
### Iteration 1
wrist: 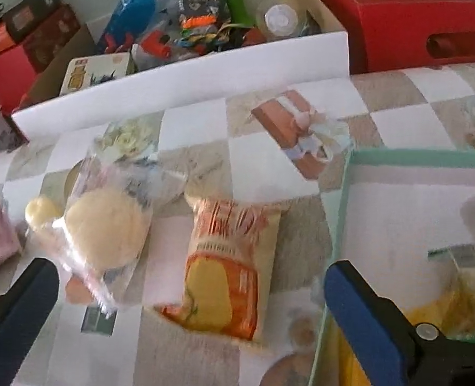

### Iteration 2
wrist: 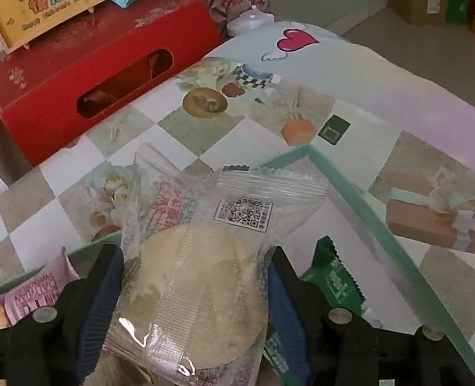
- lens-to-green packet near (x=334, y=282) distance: 17.3 centimeters
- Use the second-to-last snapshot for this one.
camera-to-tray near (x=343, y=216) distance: 18.8 centimeters
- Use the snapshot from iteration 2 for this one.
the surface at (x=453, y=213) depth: 21.0 centimeters
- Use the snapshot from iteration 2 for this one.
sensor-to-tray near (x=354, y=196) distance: 21.7 centimeters
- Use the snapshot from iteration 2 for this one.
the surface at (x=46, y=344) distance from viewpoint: 6.4 centimeters
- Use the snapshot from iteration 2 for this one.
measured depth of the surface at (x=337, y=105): 27.9 centimeters
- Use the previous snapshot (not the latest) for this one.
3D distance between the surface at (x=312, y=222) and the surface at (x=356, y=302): 12.5 centimeters
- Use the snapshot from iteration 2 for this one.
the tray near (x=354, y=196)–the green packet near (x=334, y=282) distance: 6.9 centimeters
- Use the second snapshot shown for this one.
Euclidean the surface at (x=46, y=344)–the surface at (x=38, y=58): 46.3 centimeters
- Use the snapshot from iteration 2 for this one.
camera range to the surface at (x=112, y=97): 39.5 centimeters
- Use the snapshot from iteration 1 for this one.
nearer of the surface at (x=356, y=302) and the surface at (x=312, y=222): the surface at (x=356, y=302)
